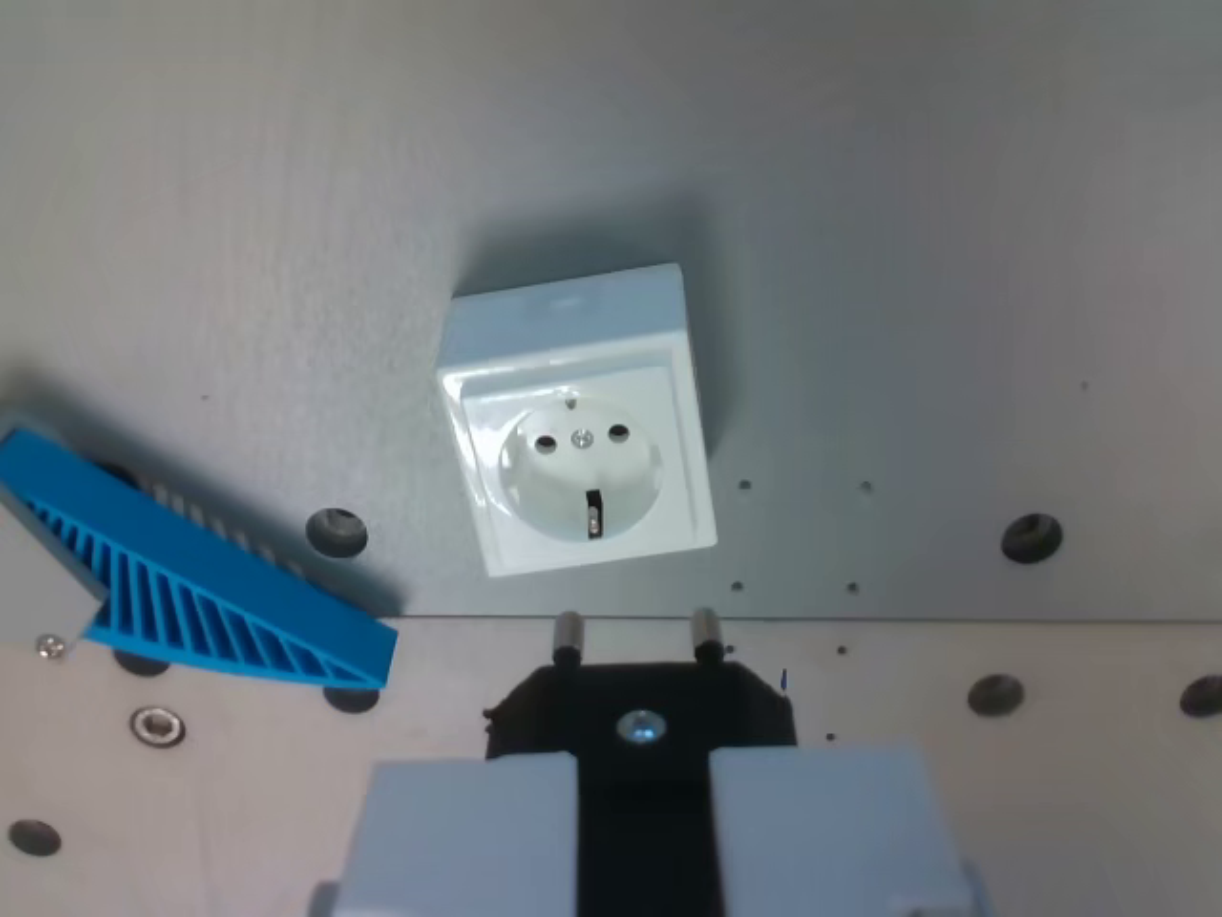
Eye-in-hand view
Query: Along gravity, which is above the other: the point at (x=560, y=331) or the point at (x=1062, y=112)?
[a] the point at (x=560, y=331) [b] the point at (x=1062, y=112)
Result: [a] the point at (x=560, y=331)
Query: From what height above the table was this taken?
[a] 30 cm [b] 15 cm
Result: [a] 30 cm
